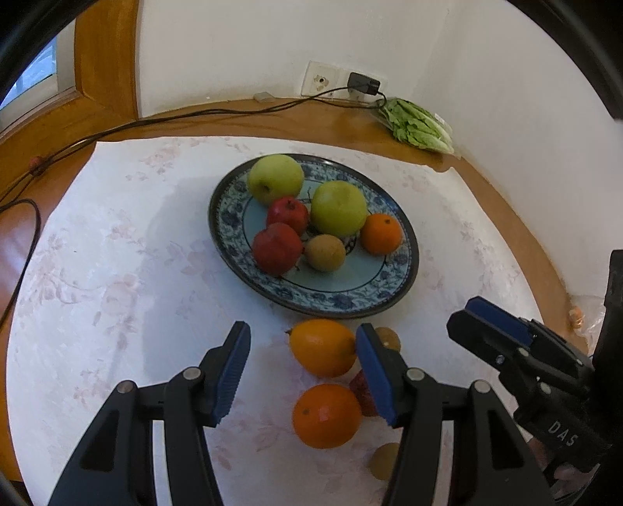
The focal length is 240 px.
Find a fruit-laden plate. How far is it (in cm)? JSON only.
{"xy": [368, 283], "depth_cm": 17.6}
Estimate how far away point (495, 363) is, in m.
0.09
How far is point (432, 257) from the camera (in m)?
0.22
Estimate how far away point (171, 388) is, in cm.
6.4
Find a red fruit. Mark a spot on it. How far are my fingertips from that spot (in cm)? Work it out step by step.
Where the fingertips would meet: at (303, 329), depth ≈ 13.1 cm
Red fruit: at (277, 246), depth ≈ 14.1 cm
Ahead = object depth − fingertip depth = 14.1 − 13.1 = 1.0 cm
Right of the fingertips ≈ -1.5 cm
Down from the fingertips ≈ -4.7 cm
Distance = √(ahead² + right² + down²) = √(1.0² + (-1.5)² + (-4.7)²) = 5.0 cm
